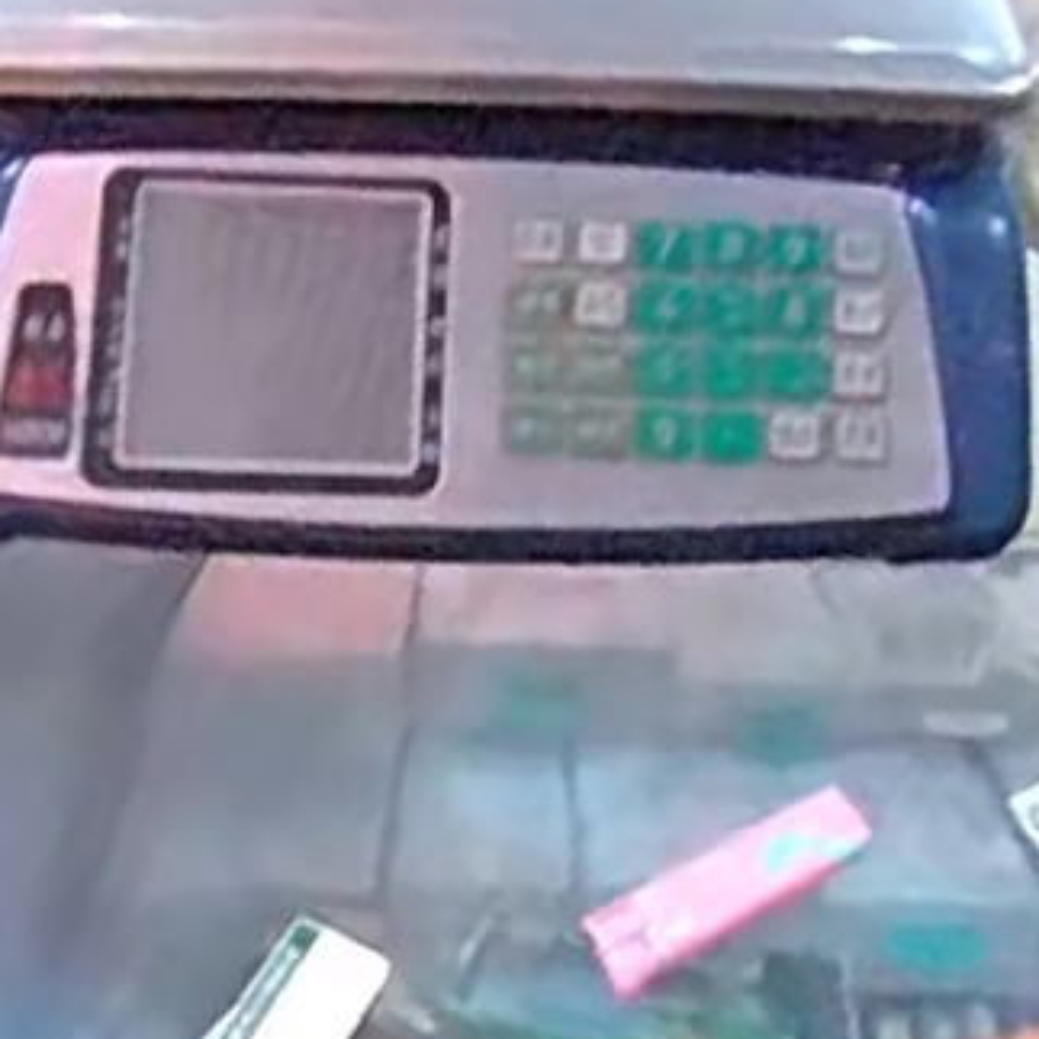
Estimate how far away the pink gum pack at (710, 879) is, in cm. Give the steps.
Opposite edges: (598, 965), (858, 807)
Actual size ≈ 8.3 cm
Apparent size = √((858 − 598)² + (965 − 807)²) = 304 px
Focal length ≈ 2070 px
Distance = focal length × actual size ÷ apparent size = 2070 × 8.3 ÷ 304 = 56.5 cm
